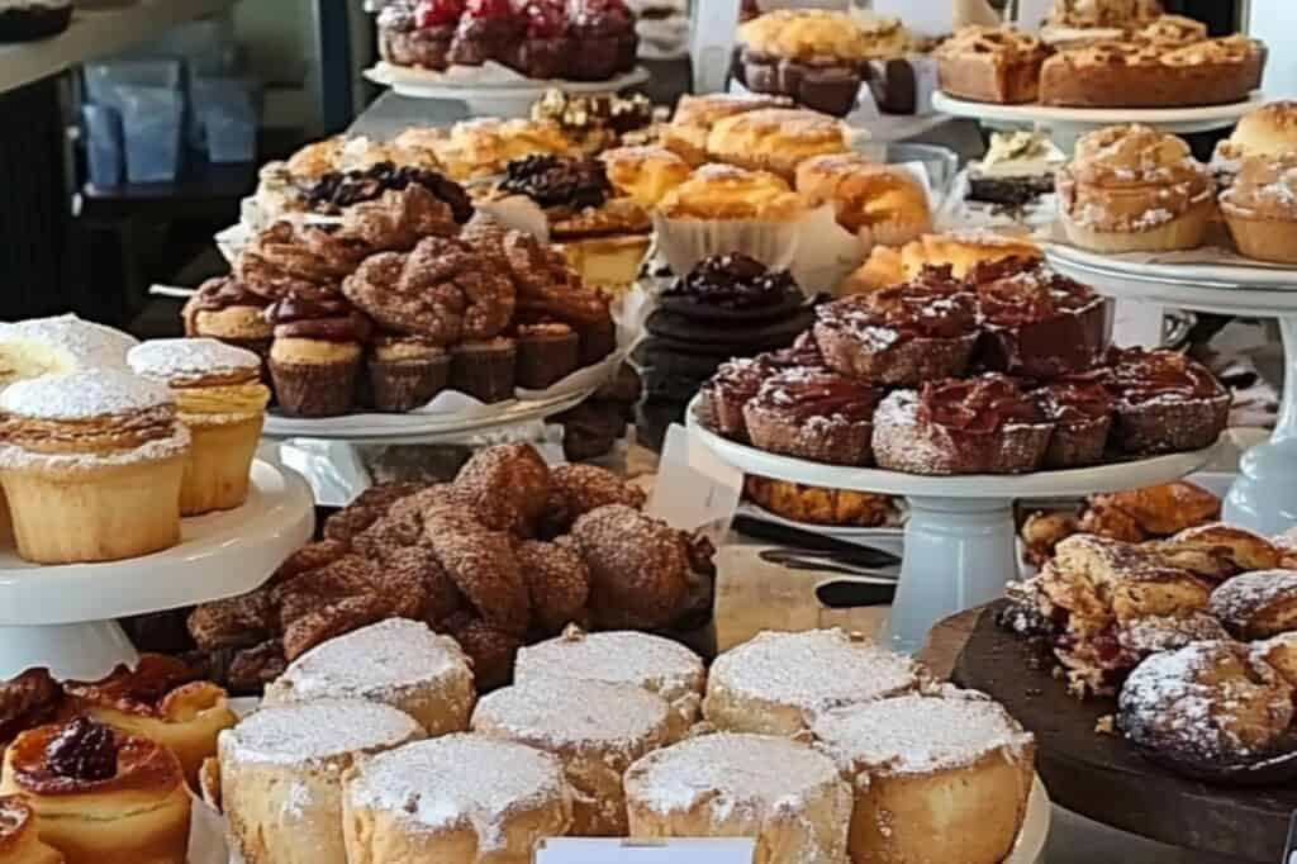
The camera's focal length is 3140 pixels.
**I want to know how far the pastry at <799, 679> is from the camera.
Options: 1.3 metres | 0.3 metres | 0.7 metres**
1.3 metres

**Let me check the distance from the cupcake at <210, 414> to the white pedestal cake stand at <953, 521>.
Options: 0.6 metres | 0.4 metres | 0.2 metres**
0.4 metres

**Say how far the small white label card at <645, 853> is from the spot at <785, 668>.
Options: 0.2 metres | 0.3 metres**
0.2 metres

**Which is closer to where the photo was taken from, the small white label card at <645, 853> or the chocolate-topped pastry at <961, 428>?
Options: the chocolate-topped pastry | the small white label card**
the small white label card

**The pastry at <799, 679> from the chocolate-topped pastry at <961, 428>, distance?
Options: 0.3 metres | 0.5 metres | 0.2 metres | 0.8 metres**
0.3 metres

**Is it the case that the spot at <471, 526> lies farther from the camera than the spot at <785, 668>?
Options: Yes | No**
Yes

**Straight-line distance, the spot at <471, 526> to the spot at <811, 677>?
Options: 0.8 metres | 0.5 metres | 0.3 metres**
0.3 metres

